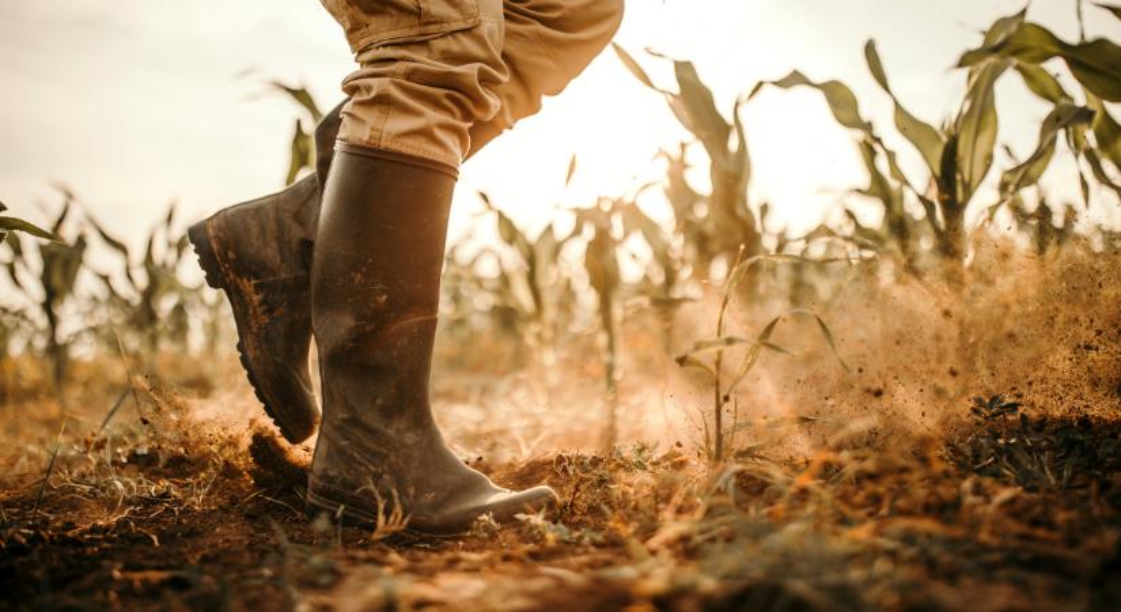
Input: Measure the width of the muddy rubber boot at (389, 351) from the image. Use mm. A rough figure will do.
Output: About 115 millimetres, judging by the image.
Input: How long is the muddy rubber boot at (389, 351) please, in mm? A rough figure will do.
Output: About 389 millimetres, I think.
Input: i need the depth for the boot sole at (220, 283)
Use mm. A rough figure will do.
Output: 1095 millimetres or so.
